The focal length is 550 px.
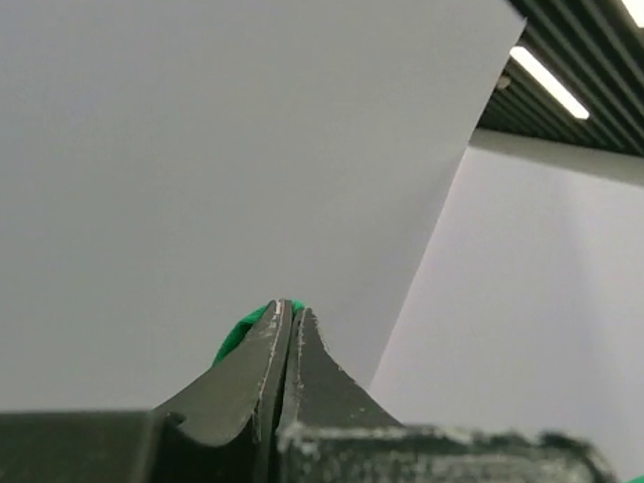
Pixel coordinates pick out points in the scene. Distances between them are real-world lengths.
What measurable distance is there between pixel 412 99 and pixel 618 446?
2.044 feet

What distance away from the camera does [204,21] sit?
2.022 ft

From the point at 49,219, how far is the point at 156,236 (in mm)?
134

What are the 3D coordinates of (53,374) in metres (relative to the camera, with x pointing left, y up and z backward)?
(0.348, -0.172, -0.692)

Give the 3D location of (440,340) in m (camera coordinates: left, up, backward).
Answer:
(-0.234, -0.196, -1.078)

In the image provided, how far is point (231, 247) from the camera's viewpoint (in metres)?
0.780

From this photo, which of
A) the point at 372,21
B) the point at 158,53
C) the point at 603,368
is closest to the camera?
the point at 158,53

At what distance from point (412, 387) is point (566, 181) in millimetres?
489

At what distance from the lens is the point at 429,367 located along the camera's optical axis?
1.083 meters

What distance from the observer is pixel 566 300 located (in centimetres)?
93.1

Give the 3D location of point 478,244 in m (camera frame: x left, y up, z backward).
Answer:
(-0.303, -0.007, -1.069)

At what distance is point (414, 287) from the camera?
3.740ft

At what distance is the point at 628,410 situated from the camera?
2.719ft

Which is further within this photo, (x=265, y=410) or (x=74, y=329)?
(x=74, y=329)

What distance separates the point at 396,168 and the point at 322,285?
0.767 feet

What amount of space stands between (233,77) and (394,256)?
492 millimetres

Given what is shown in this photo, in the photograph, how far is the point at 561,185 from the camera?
98.3 centimetres

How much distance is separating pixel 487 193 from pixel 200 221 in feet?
1.975

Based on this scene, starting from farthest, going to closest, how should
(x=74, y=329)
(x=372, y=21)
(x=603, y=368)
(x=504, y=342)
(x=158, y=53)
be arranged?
(x=504, y=342) > (x=603, y=368) > (x=372, y=21) > (x=74, y=329) > (x=158, y=53)

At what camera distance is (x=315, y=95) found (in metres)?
0.759

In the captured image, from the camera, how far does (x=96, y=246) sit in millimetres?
651

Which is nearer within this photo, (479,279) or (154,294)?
(154,294)
